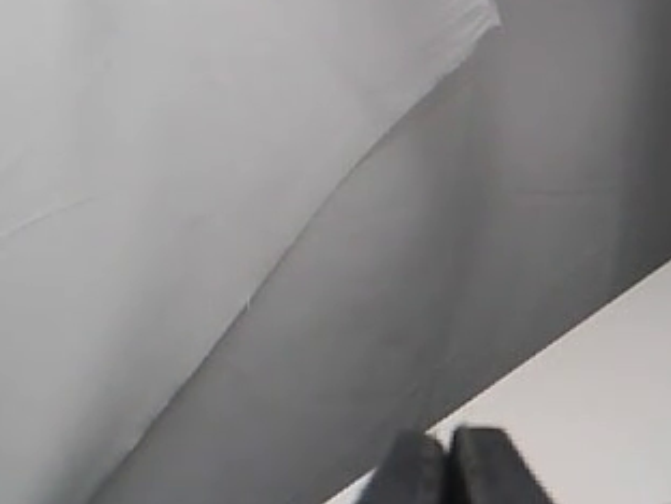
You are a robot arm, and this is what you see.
farther from camera: point (641, 436) or point (56, 119)?
=> Point (56, 119).
nearer the camera? point (39, 233) or point (581, 289)
=> Point (39, 233).
How much deeper does point (515, 253) sit in the image than point (517, 399)? Roughly is fine.
=> Approx. 27 centimetres.
What distance separates point (39, 233) from point (641, 436)? Roughly is fine.
=> Approx. 46 centimetres.
Work out how far point (641, 91) is from the camera's viewpoint. Roughly is fine.
=> Approx. 105 centimetres.
Please estimate how far point (581, 289) lies from point (56, 119). Roughly is fine.
=> Approx. 57 centimetres.
